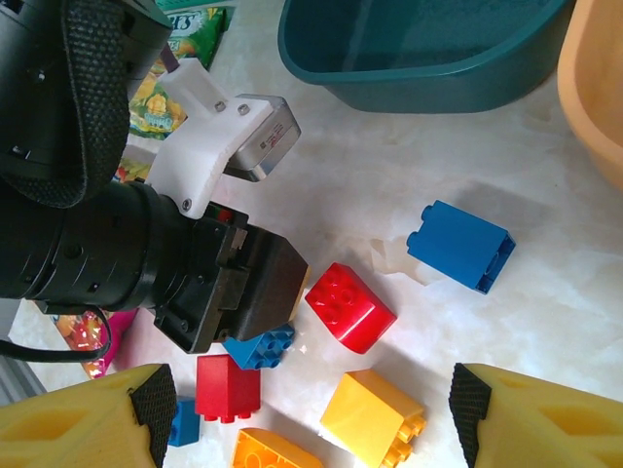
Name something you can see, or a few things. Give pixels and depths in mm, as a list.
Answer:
- red lego (349, 306): 226 mm
- yellow lego (374, 417): 191 mm

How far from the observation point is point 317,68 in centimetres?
27.3

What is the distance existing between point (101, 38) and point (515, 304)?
0.670 ft

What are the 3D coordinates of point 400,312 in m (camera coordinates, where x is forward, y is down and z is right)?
(0.227, 0.044, 0.053)

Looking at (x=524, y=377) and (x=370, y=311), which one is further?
(x=370, y=311)

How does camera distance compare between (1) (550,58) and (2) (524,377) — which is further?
(1) (550,58)

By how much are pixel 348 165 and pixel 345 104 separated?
1.97 inches

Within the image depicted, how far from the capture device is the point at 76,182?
0.123 metres

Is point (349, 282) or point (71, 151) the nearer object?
point (71, 151)

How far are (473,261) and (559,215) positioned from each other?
5.5 cm

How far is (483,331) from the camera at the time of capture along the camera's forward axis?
0.656ft

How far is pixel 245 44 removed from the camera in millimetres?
370

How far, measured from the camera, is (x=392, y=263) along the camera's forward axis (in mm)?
237

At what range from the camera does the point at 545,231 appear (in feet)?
0.635

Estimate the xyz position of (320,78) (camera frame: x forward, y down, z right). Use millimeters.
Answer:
(214, -89, 5)

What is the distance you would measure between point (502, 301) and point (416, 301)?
0.152 ft

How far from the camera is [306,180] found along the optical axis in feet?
0.949

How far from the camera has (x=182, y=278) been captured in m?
0.179
